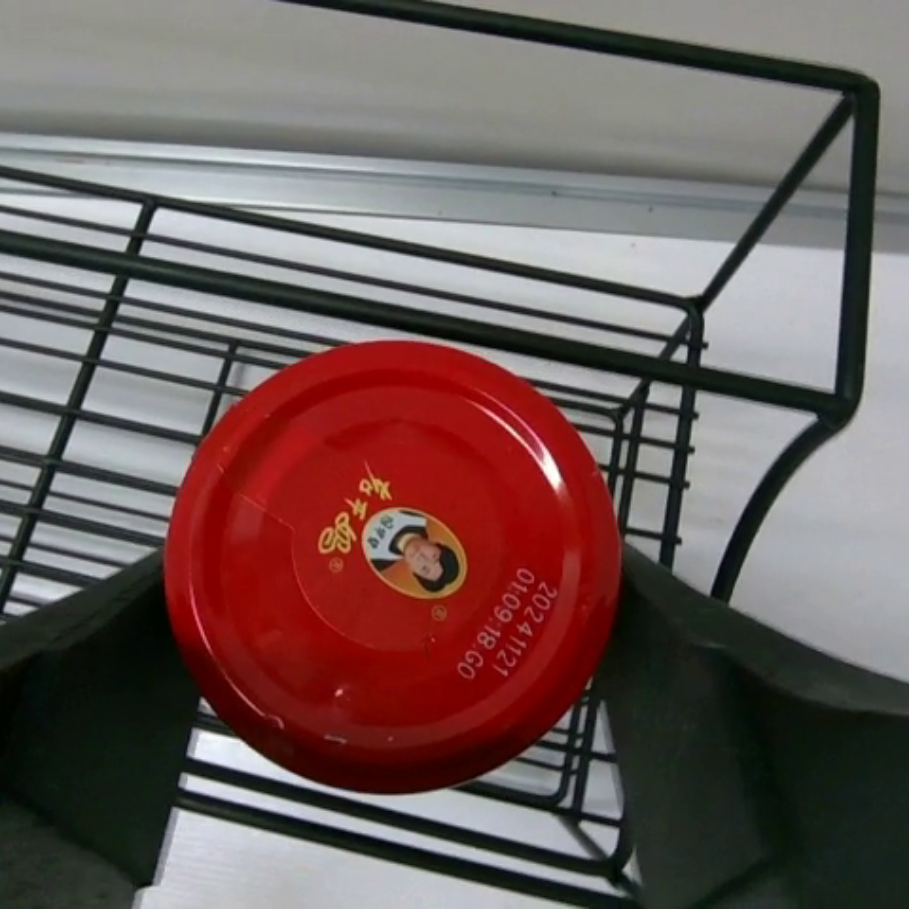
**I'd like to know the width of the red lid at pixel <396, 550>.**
0.065 m.

